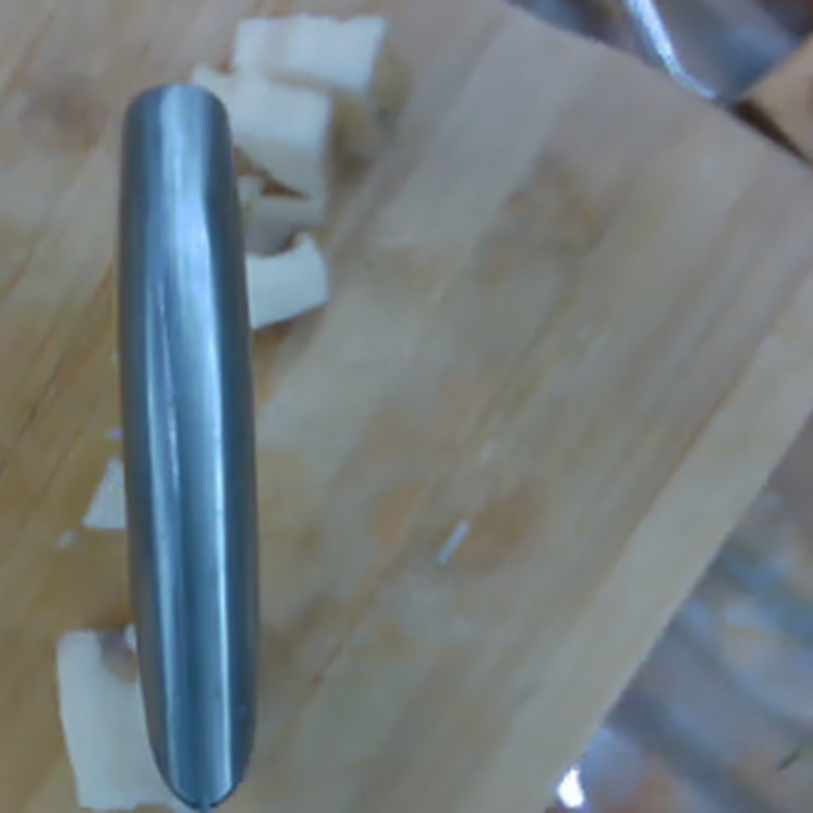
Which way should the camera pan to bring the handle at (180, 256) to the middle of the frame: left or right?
left

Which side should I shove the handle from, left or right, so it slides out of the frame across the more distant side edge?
left

